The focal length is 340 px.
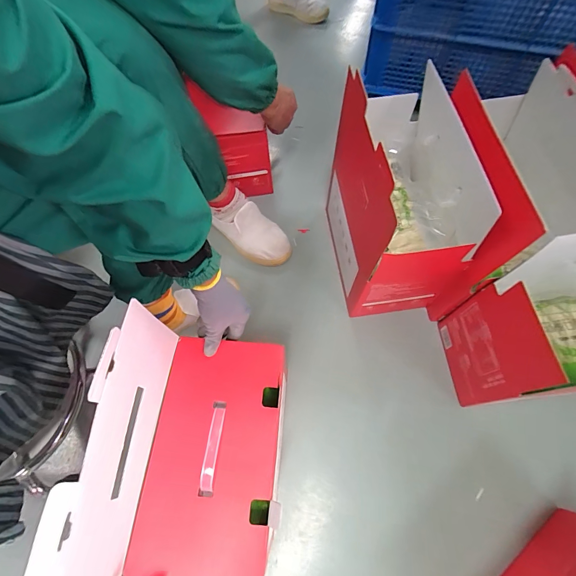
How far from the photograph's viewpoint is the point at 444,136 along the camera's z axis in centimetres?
56.4

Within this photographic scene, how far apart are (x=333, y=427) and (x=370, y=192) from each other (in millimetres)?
454

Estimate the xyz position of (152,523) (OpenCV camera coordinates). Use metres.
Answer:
(-0.170, 0.296, 0.423)

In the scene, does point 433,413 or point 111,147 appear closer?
point 111,147

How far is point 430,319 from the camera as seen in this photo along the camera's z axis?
0.746m

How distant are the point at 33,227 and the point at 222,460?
0.375 metres

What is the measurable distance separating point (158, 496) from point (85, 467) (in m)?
0.159

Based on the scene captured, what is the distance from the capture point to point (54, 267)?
0.411 m

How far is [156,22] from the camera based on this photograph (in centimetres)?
42.3

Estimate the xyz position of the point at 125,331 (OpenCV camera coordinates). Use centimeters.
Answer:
(-17.8, 4.8, 37.1)

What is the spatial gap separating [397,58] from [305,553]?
1.103m

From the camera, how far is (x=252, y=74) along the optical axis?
522 millimetres

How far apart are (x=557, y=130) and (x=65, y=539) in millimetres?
805

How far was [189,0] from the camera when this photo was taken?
402 mm

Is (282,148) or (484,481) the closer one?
(484,481)

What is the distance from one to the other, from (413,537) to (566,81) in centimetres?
77.7

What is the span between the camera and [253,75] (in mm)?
524

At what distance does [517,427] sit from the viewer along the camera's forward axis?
0.628 m

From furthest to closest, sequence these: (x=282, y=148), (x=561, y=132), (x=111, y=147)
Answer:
(x=282, y=148) → (x=561, y=132) → (x=111, y=147)

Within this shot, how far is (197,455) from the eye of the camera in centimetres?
46.4

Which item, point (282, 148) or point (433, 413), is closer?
point (433, 413)

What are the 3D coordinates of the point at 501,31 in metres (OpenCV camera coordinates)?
(0.460, -0.554, 0.726)

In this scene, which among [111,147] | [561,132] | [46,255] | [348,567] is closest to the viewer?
[111,147]
